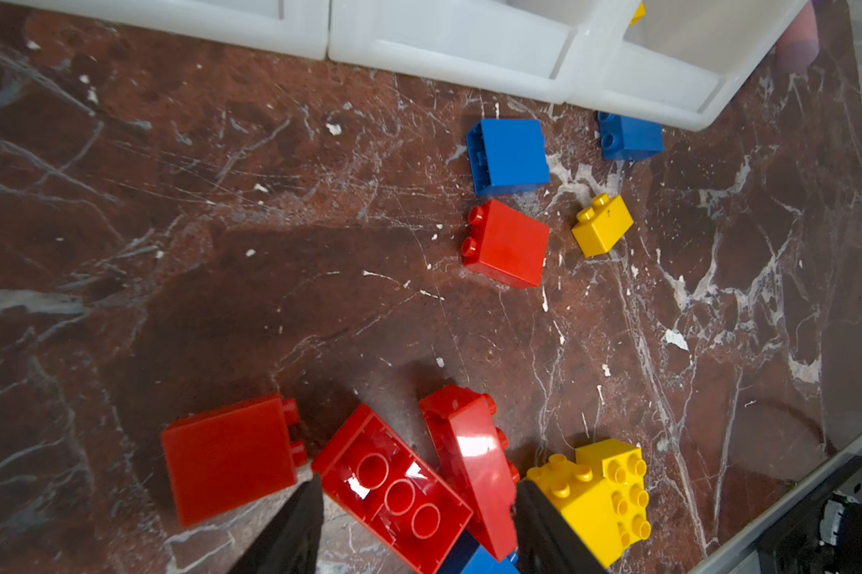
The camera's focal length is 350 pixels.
Prompt: During a right-to-left gripper sweep in the camera's view, is the red square lego seen at (x=503, y=251) reached after or before the gripper's present spot?
Response: Before

Prompt: After a horizontal flip of this photo, the yellow lego seen at (x=605, y=222) would be on which side of the gripper: right or left?
Response: Left

